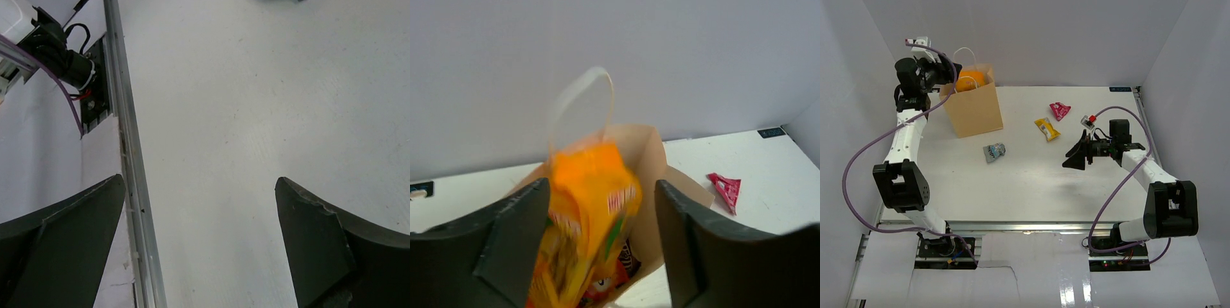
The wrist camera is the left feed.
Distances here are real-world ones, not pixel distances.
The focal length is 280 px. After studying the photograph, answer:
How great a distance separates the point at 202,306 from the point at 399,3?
14.20 inches

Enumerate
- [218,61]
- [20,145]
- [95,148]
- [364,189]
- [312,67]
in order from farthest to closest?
[20,145] → [95,148] → [218,61] → [312,67] → [364,189]

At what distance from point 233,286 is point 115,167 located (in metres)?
0.264

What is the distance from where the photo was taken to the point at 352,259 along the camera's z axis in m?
0.070

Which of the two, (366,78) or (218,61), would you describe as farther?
(218,61)

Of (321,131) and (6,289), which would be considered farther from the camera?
(321,131)

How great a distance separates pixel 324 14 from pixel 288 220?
0.919 feet

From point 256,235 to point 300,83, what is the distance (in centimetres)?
16.8

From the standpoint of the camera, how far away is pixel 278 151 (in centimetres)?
29.4

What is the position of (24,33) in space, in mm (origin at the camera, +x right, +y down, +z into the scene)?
(-286, -191, 448)

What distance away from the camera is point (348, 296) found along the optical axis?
7.2 centimetres

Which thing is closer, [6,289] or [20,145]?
[6,289]

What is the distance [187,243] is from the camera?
326 mm

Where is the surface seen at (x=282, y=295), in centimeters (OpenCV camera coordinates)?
(6.9, 12.6, 24.9)

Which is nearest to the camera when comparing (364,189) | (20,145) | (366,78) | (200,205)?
(364,189)

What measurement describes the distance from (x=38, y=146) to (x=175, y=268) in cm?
50.9

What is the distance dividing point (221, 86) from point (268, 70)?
66mm

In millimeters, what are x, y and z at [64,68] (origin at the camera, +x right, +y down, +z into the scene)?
(-255, -155, 514)

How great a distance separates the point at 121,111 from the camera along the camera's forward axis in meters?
0.498

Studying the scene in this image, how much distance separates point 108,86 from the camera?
538 millimetres

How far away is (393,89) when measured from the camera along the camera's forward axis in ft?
0.808

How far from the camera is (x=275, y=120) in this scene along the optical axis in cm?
30.8

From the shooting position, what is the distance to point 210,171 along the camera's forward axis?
1.111 ft
